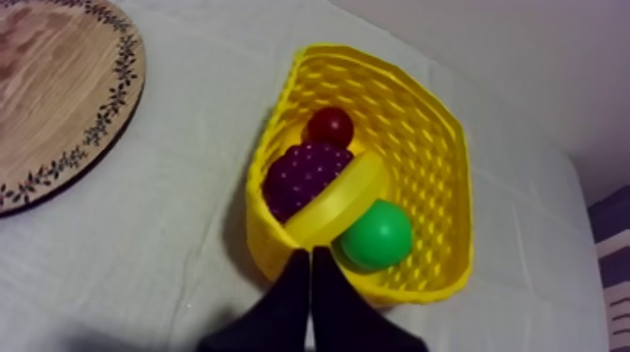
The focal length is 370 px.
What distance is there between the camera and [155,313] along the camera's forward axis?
0.237 metres

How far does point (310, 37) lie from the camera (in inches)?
19.04

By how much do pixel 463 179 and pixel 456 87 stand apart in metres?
0.343

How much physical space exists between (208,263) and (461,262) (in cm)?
19.9

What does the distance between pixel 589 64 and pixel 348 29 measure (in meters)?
0.475

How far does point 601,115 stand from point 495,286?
52.4 centimetres

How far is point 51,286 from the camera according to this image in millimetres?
207

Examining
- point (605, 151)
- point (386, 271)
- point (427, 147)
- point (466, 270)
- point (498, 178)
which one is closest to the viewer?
point (466, 270)

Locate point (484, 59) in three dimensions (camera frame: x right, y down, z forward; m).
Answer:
(0.290, -0.216, 0.594)

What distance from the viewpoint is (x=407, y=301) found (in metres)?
0.215

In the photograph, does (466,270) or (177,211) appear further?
(177,211)

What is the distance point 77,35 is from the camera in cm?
31.3

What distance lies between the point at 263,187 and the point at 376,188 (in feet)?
0.312

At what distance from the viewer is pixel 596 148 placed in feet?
2.254

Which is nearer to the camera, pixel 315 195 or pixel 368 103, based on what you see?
pixel 315 195

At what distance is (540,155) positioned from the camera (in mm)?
636

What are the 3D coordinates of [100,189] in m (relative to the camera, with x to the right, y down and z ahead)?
(-0.187, 0.010, 0.262)

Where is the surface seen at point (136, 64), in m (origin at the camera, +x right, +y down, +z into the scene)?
(-0.191, -0.115, 0.320)

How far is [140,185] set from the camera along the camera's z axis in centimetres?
28.1

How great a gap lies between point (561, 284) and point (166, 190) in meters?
0.567

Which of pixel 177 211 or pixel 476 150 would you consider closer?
pixel 177 211

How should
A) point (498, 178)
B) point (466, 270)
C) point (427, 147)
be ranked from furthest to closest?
point (498, 178) → point (427, 147) → point (466, 270)

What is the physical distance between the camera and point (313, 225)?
273 millimetres
